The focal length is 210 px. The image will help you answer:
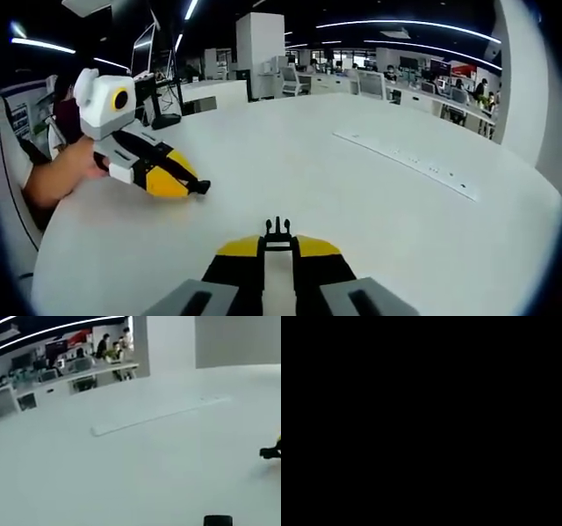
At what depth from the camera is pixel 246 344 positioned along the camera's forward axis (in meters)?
2.289

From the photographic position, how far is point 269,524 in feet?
0.380

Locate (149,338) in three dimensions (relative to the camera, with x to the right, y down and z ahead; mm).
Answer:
(55, -962, 2291)

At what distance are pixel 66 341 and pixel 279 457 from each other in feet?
15.295

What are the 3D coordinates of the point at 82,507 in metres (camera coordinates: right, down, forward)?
(-0.064, 0.081, 0.188)

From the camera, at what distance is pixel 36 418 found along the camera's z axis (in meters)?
0.596

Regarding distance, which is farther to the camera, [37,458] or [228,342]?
[228,342]

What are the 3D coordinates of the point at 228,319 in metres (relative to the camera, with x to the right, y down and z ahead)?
(1.118, -1.466, 2.429)

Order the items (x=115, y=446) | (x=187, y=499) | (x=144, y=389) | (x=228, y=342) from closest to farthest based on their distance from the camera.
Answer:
(x=187, y=499), (x=115, y=446), (x=144, y=389), (x=228, y=342)

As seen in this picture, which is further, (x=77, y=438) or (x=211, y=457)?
(x=77, y=438)

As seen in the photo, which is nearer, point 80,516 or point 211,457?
point 80,516

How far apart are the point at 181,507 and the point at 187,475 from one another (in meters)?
0.046

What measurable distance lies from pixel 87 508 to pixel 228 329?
2941 millimetres

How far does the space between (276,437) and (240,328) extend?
2.653m

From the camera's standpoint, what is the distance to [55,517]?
0.587 feet

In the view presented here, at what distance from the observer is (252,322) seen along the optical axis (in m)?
2.101

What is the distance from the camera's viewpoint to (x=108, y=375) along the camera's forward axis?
12.929 feet

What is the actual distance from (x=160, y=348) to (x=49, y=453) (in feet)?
7.433

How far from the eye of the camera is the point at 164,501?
17.3cm

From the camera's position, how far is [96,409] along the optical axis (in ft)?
1.726

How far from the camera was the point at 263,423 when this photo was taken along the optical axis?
0.923 feet

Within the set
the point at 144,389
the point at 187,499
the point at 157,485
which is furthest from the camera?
the point at 144,389

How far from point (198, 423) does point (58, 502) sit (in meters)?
0.236
